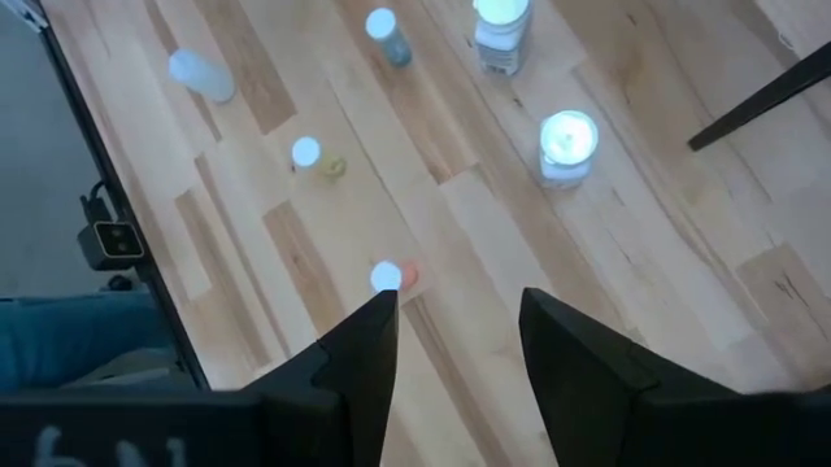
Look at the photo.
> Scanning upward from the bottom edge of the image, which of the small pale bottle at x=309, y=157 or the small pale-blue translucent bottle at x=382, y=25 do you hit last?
the small pale-blue translucent bottle
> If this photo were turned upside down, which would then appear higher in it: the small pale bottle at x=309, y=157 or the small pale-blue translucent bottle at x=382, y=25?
the small pale bottle
